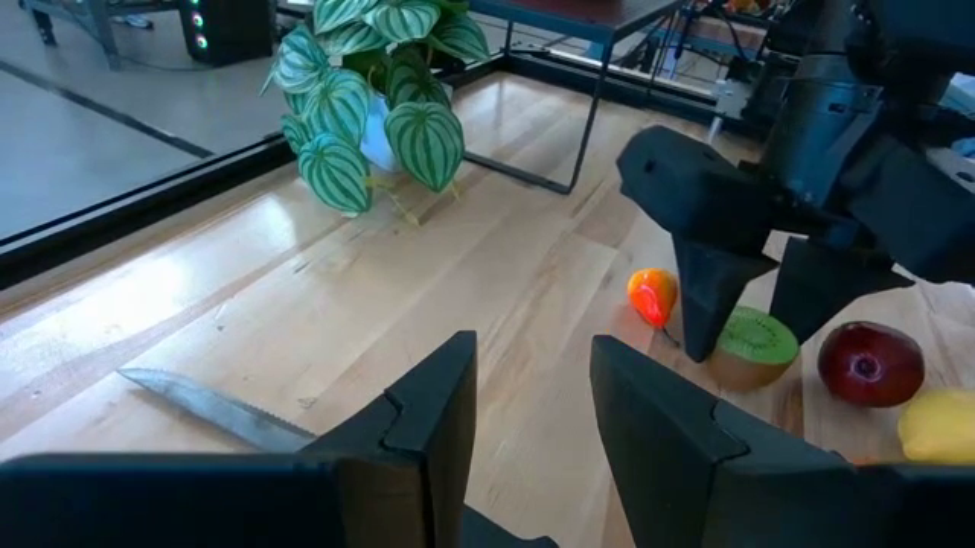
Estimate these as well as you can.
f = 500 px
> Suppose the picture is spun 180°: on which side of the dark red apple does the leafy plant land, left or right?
right
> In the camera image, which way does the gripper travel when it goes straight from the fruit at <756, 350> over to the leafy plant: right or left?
left
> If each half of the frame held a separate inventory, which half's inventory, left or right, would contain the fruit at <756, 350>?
right
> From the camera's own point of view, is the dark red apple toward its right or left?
right
